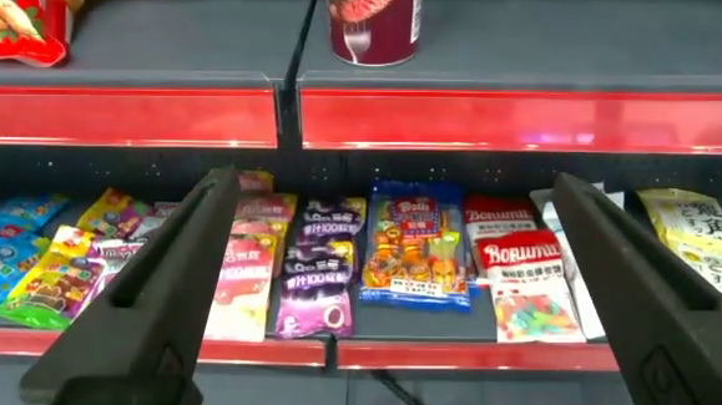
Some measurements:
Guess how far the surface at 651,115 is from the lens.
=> 25.7 cm
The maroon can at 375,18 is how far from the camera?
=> 25.3 cm
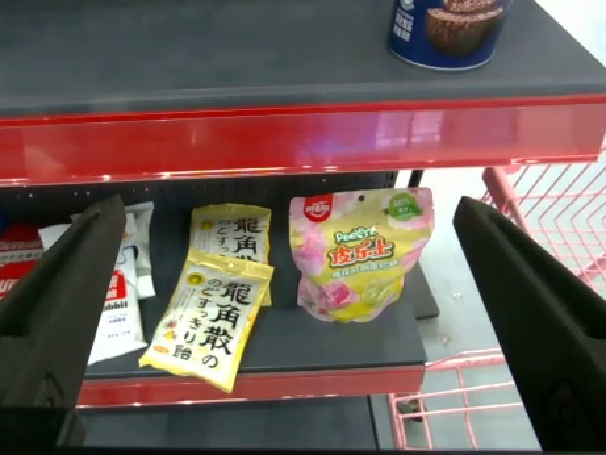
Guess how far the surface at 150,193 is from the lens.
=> 69.1 cm
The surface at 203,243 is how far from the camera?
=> 64.8 cm
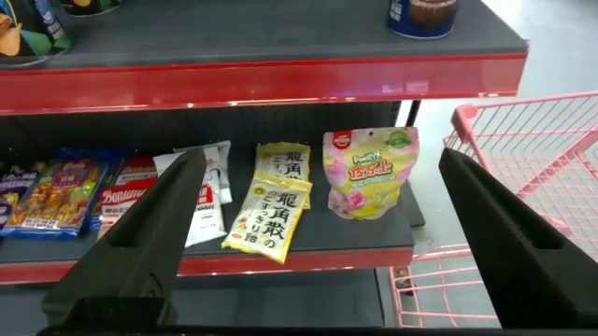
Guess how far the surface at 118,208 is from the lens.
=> 62.4 cm
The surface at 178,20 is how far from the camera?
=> 33.2 cm
